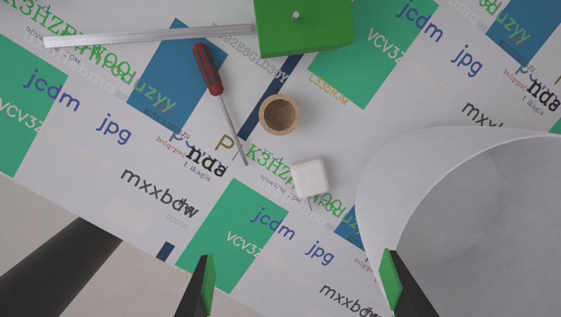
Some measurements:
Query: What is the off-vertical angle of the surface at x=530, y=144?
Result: 6°.
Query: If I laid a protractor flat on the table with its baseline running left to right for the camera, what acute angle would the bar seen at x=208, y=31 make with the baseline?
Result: 4°.
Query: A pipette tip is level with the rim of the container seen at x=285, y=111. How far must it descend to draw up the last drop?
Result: 2.5 cm.
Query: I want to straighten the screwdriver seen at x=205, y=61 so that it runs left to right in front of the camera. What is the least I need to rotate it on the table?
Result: 70°.
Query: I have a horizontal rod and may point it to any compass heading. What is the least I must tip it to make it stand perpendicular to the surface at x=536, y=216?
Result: 8°.
